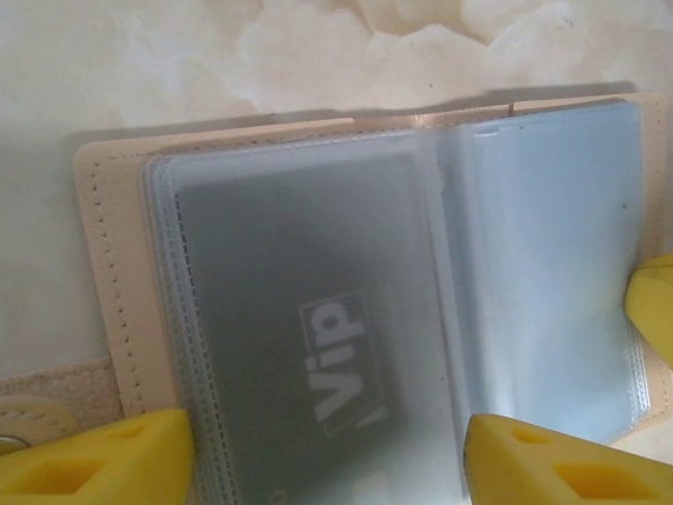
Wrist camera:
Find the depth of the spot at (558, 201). About 0.122 meters from the camera.
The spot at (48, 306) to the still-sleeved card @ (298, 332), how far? My estimate is 0.049 meters.
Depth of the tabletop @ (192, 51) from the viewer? 0.096 meters, roughly.
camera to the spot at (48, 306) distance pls I'd estimate 0.086 meters.
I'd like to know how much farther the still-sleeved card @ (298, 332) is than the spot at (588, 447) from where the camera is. Close to 0.023 meters.
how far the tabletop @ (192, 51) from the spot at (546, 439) 0.100 meters
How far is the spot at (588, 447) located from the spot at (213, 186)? Just about 0.080 meters.
